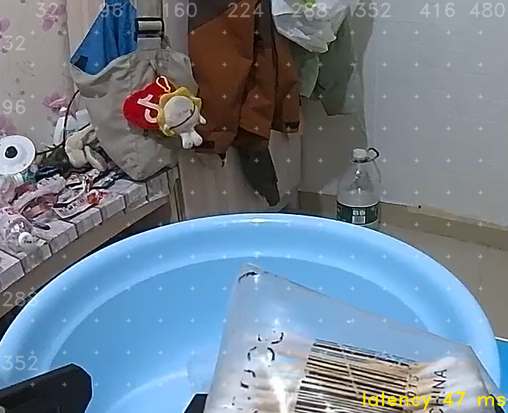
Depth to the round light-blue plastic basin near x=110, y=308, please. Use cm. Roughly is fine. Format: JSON {"estimate_cm": 28}
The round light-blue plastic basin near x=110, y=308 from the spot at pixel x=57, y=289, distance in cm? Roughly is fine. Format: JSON {"estimate_cm": 4}
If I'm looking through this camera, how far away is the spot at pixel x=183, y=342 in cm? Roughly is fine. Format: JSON {"estimate_cm": 30}
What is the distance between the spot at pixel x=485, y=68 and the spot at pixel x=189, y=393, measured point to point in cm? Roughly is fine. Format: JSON {"estimate_cm": 140}
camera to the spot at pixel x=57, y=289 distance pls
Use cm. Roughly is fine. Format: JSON {"estimate_cm": 25}
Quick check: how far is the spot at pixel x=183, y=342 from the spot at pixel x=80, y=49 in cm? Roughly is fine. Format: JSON {"estimate_cm": 93}
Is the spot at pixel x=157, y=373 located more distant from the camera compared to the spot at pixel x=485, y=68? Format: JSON {"estimate": false}
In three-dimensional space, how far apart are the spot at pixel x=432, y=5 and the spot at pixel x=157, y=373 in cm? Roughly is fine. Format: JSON {"estimate_cm": 142}
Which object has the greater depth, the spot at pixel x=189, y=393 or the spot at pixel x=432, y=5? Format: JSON {"estimate": "spot at pixel x=432, y=5"}
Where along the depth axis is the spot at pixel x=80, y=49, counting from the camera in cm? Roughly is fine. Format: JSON {"estimate_cm": 100}
